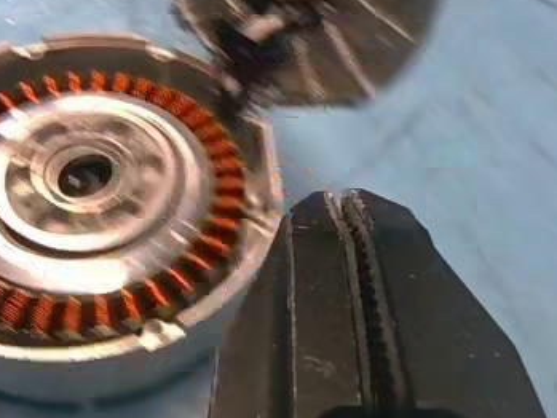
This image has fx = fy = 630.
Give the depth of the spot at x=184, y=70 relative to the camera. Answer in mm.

About 173 millimetres from the camera.

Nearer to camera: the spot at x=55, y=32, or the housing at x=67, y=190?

Going with the housing at x=67, y=190.

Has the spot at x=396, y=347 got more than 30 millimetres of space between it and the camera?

Yes.

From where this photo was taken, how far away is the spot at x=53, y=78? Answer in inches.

6.8 inches.

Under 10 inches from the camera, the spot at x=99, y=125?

Yes.

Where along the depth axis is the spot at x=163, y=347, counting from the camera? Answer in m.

0.132 metres, roughly.

